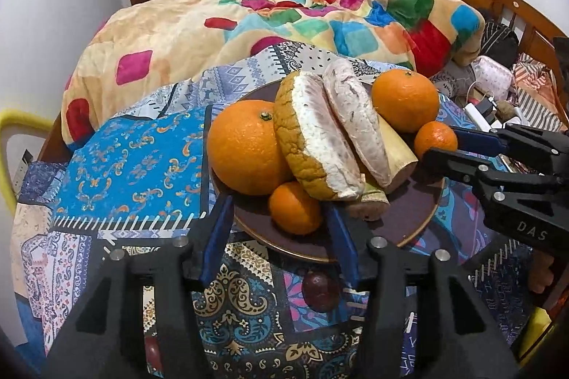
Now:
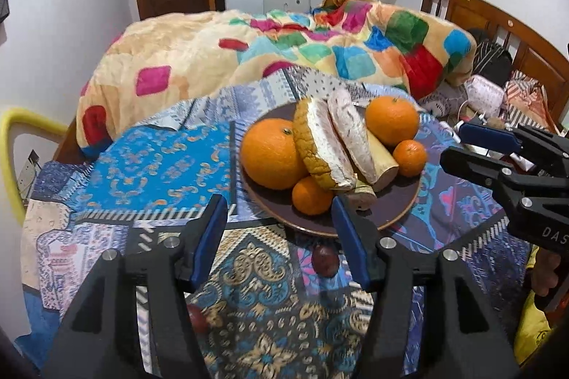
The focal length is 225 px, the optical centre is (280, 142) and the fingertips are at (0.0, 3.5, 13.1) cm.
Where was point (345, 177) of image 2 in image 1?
[349, 184]
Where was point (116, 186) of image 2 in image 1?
[82, 190]
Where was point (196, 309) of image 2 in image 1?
[156, 344]
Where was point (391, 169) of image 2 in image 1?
[409, 165]
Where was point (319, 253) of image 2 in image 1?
[312, 281]
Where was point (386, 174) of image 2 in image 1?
[402, 172]
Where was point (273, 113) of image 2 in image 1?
[256, 93]
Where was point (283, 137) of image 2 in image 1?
[259, 125]
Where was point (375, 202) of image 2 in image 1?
[387, 209]
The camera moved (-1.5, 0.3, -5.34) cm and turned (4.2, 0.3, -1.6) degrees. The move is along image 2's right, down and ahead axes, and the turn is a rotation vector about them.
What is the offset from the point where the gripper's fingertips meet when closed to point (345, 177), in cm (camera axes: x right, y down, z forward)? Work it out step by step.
Match in image 1: (349, 184)
Lens distortion: small
With the camera's turn undone = (349, 184) rotated by (-4.2, -0.3, 1.6) degrees = (347, 203)
Disparity in y = 203 - 177 = 26 px
Pixels from centre = 203 - 142 = 61 px
Depth = (focal length * move down - pixels from centre * move ahead) / disparity = (225 * 0.3 - 61 * (-5.34)) / 26 = (67.5 - (-325.74)) / 26 = 393.24 / 26 = 15.1 cm
Right of the camera: about 4.6 cm
Down from the camera: about 2.5 cm
Offset = (right, down, depth) - fingertips = (4.6, 2.5, 15.1) - (0.0, 3.5, 13.1) = (4.6, -1.0, 2.0) cm
Is that point where the fingertips would close? no
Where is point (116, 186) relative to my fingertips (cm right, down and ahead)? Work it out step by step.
Match in image 1: (82, 190)
Lens distortion: too large to triangulate
Depth: about 21.2 cm
Right of the camera: about -19.6 cm
Down from the camera: about 5.4 cm
Offset = (right, down, depth) - fingertips = (-19.6, 5.4, 21.2) - (0.0, 3.5, 13.1) = (-19.6, 1.9, 8.1) cm
Is that point where the fingertips would close? no
